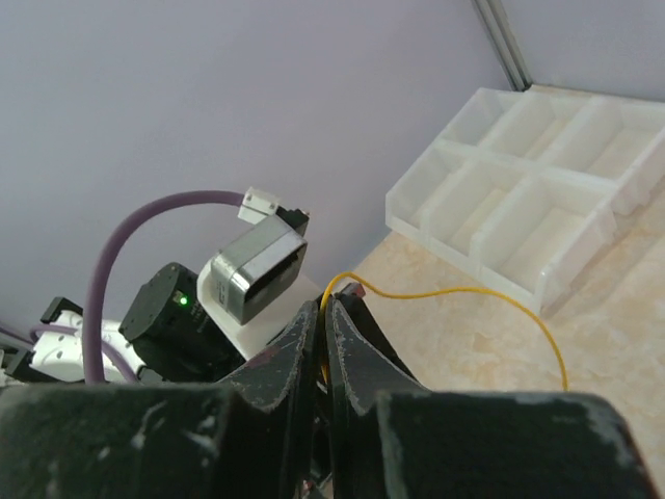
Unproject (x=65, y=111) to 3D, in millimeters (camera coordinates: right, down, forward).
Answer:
(-388, -205, 586)

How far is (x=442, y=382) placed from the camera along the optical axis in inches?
23.32

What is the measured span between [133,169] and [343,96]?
0.380 m

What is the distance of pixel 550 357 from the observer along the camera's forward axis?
0.518 meters

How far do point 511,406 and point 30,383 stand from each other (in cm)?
51.9

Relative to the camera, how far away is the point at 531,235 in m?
0.630

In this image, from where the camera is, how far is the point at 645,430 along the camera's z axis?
42.0 cm

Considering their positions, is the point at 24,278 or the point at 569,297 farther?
the point at 24,278

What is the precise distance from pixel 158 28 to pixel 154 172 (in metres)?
0.213

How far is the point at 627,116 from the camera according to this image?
24.11 inches

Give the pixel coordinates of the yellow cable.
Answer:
(458, 289)

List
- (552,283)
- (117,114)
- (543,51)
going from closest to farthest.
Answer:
1. (552,283)
2. (117,114)
3. (543,51)

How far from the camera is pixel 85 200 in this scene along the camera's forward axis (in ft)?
2.116

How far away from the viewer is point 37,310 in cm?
69.4

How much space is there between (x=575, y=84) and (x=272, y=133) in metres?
0.572

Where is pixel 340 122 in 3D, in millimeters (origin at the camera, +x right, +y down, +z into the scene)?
(15, -241, 751)

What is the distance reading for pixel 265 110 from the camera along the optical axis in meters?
0.691

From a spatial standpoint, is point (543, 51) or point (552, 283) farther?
point (543, 51)
